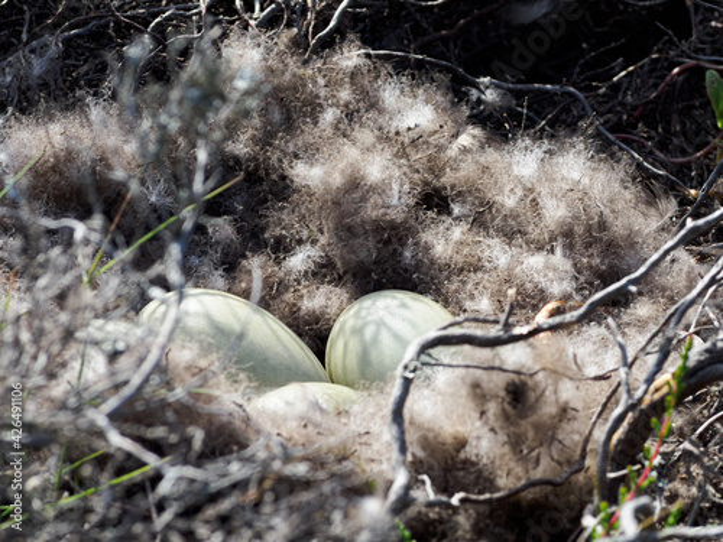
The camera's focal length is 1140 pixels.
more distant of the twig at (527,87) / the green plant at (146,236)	twig
